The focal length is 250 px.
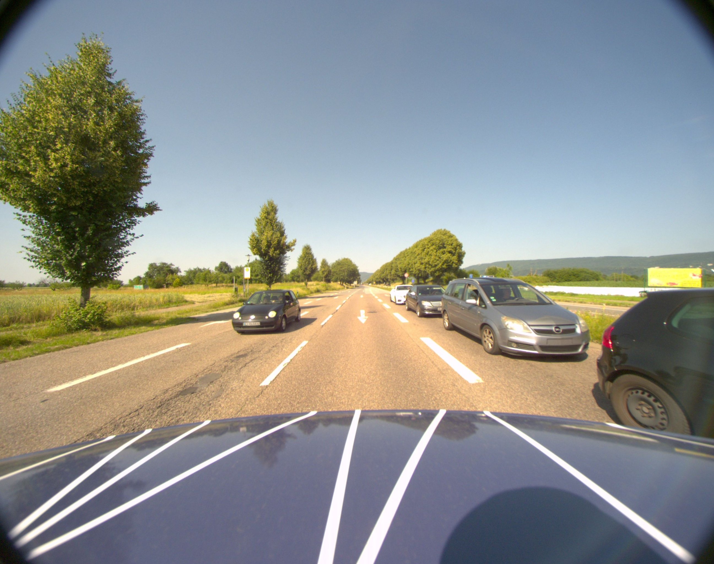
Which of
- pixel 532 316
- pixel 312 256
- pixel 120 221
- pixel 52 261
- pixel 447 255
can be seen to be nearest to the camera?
pixel 532 316

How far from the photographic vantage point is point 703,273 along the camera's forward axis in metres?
19.8

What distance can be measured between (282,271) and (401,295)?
16.9m

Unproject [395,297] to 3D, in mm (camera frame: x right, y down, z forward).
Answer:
(2700, 956, 18330)

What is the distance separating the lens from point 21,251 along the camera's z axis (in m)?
8.75

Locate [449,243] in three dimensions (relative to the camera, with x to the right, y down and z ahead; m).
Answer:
(24.06, -10.93, 66.52)

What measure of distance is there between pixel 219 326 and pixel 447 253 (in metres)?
63.9

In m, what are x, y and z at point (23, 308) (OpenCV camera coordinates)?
(-16.05, 1.13, 12.00)

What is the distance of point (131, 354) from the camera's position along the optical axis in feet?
21.8

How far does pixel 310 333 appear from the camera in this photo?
8.73m

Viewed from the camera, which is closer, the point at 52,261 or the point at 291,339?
the point at 291,339

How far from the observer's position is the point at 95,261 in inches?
370

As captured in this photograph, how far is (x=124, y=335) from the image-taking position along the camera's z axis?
9.53 m

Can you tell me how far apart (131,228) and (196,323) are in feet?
16.3

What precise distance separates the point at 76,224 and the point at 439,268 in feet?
215

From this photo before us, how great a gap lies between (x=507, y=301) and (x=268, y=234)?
25.4m

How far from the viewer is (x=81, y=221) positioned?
8.78 metres

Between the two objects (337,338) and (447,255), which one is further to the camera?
(447,255)

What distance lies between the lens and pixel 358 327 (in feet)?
30.9

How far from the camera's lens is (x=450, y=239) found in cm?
6747

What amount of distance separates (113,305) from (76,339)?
983cm

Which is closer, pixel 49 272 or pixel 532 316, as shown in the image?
pixel 532 316

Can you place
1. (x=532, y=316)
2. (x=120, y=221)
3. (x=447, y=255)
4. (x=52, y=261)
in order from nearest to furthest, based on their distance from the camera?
(x=532, y=316) < (x=52, y=261) < (x=120, y=221) < (x=447, y=255)
